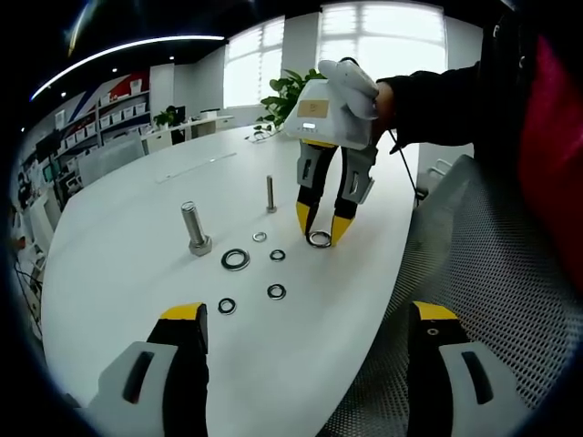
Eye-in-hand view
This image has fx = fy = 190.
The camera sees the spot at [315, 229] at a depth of 285 millimeters.
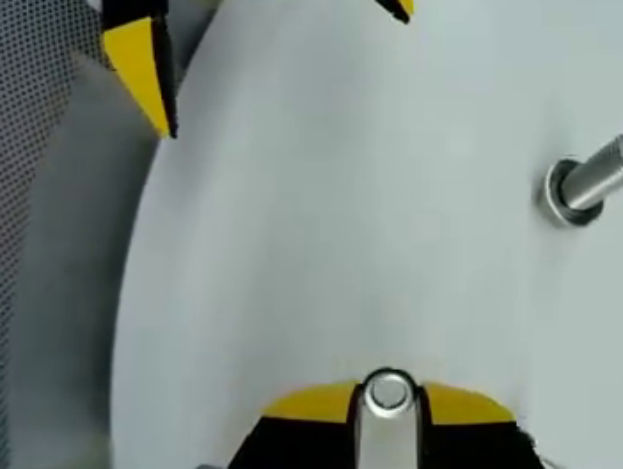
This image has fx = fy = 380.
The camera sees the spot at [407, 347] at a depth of 167 millimeters.
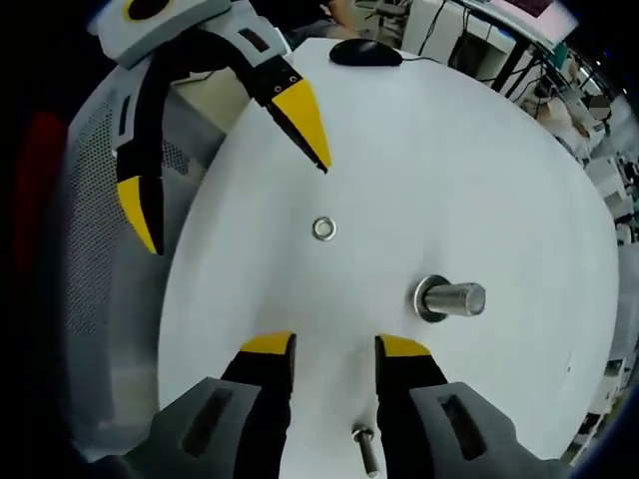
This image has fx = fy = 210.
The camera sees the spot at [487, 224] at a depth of 170 millimeters.
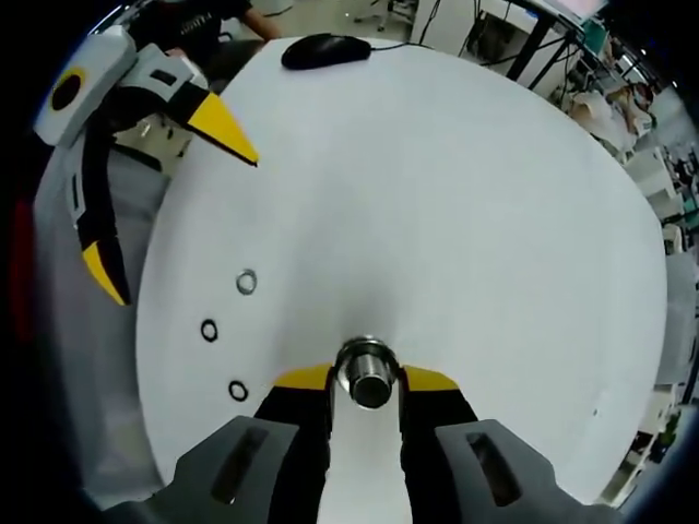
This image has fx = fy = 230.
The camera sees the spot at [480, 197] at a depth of 176 millimeters.
